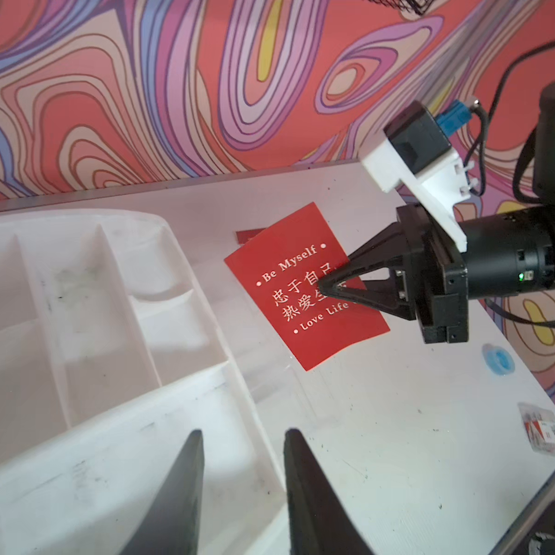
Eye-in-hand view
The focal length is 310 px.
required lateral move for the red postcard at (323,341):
Right
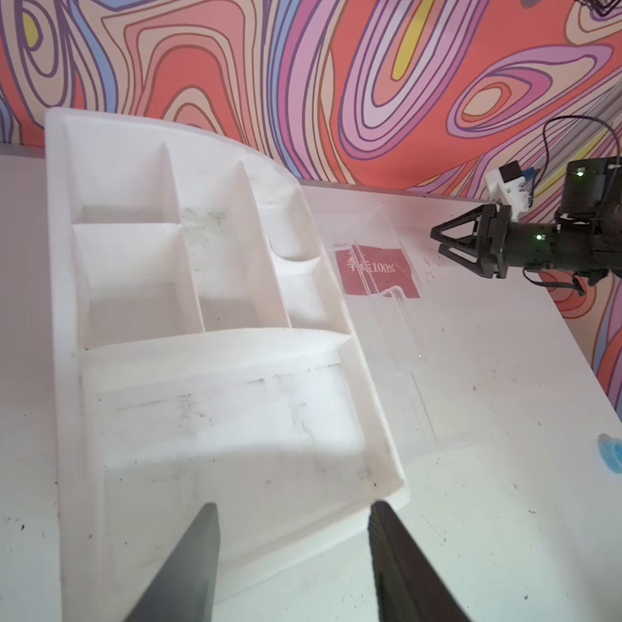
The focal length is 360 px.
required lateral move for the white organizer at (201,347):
Left
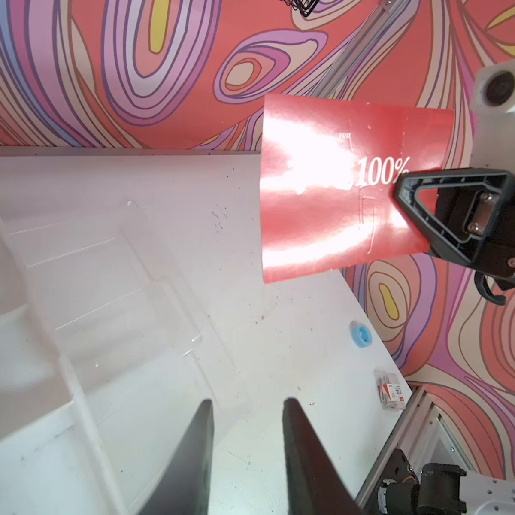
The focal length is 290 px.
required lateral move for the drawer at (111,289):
Left
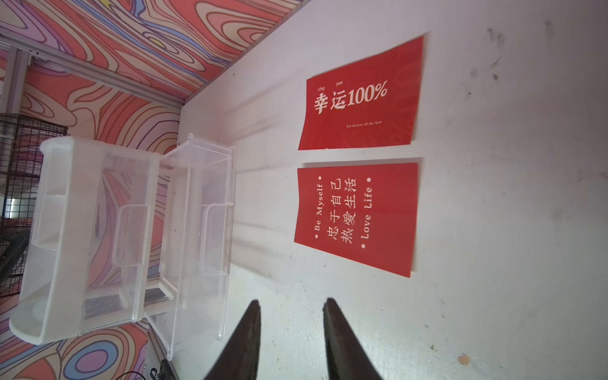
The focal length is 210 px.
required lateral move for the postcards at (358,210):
Right
